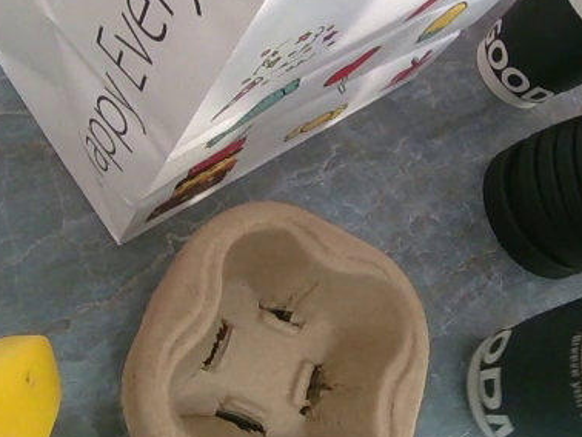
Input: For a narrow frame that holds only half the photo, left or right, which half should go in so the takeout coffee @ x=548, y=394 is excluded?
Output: left
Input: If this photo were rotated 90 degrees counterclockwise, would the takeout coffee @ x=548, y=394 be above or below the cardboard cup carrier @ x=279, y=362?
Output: above
